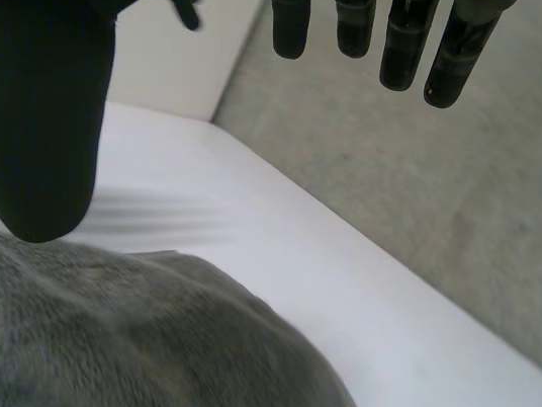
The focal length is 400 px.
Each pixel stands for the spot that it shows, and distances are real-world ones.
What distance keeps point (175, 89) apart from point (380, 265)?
1.805ft

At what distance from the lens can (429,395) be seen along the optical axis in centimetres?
37.0

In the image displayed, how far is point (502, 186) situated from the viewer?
1.907ft

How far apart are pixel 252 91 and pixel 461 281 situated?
0.57 meters

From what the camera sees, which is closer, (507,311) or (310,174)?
(507,311)

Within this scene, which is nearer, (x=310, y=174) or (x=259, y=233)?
(x=259, y=233)

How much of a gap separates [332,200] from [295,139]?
152 mm

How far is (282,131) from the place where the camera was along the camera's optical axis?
0.83 m

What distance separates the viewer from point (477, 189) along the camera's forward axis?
60.2 cm

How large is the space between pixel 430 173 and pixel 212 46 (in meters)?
0.52

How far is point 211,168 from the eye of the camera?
652 mm

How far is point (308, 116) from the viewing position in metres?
0.79

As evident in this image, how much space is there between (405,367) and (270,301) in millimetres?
151

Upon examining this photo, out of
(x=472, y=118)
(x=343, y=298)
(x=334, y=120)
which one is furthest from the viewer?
(x=334, y=120)

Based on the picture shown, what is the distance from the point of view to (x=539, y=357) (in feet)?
1.80

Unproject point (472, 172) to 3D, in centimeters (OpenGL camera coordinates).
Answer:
(31.1, 4.8, -60.6)

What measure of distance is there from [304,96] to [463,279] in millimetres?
447

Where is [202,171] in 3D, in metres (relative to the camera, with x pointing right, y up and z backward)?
(-0.105, 0.049, -0.617)

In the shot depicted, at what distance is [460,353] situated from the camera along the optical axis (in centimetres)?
47.6

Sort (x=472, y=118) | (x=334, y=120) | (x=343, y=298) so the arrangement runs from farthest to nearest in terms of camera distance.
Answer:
(x=334, y=120) → (x=472, y=118) → (x=343, y=298)

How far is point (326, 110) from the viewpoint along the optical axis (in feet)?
2.53

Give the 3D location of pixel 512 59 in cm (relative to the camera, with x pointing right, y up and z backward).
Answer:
(35.5, 21.2, -57.2)
